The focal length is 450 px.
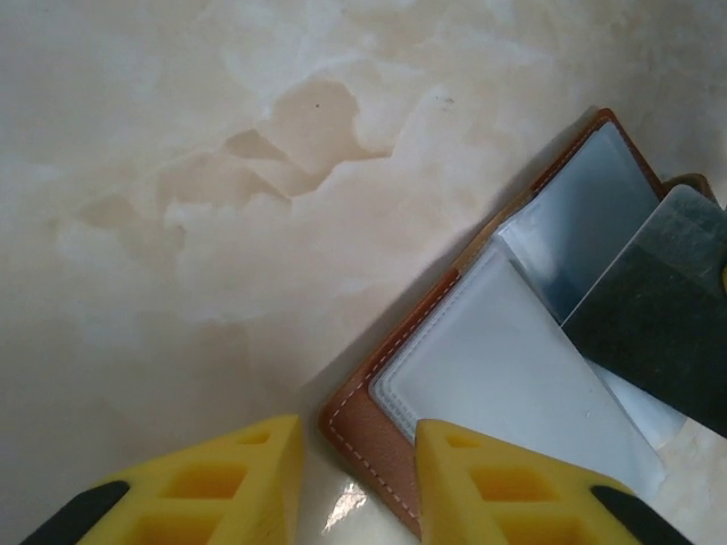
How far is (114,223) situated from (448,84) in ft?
0.35

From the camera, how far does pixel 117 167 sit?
0.323ft

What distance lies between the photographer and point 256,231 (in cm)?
11.0

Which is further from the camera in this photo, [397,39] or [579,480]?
[397,39]

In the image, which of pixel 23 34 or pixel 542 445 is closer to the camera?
pixel 23 34

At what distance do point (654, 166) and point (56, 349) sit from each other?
218 millimetres

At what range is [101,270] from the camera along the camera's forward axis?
95 mm

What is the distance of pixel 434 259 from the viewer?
5.17 inches

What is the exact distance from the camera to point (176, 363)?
0.323 ft

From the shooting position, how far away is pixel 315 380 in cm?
11.1

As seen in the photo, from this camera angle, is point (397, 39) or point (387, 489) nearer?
point (387, 489)

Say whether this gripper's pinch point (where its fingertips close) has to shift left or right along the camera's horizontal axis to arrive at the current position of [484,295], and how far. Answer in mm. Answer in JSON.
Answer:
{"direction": "right", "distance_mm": 36}

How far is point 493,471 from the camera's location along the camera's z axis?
0.07 m

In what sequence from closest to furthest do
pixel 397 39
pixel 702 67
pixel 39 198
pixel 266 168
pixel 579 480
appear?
pixel 579 480 → pixel 39 198 → pixel 266 168 → pixel 397 39 → pixel 702 67

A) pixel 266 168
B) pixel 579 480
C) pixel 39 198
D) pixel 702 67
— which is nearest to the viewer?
pixel 579 480

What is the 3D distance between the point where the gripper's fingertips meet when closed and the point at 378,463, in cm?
2.0

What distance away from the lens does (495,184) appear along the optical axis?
0.477ft

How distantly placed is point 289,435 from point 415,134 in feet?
0.31

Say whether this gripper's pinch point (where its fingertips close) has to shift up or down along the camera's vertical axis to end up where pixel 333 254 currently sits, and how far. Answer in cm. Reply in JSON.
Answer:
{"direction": "up", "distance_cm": 4.0}

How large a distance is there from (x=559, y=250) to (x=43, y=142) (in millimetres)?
142

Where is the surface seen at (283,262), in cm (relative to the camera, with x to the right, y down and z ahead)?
(-1.8, -0.3, 11.2)

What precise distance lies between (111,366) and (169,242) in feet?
0.10

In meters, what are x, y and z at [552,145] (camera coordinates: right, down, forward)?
(0.071, -0.047, 0.160)

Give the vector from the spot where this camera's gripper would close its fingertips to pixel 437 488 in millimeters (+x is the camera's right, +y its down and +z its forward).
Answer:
(12, 0, -22)

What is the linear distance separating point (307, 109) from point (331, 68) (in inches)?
0.61

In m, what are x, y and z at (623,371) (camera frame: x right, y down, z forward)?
(0.081, 0.029, 0.134)

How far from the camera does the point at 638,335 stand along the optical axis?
0.432ft
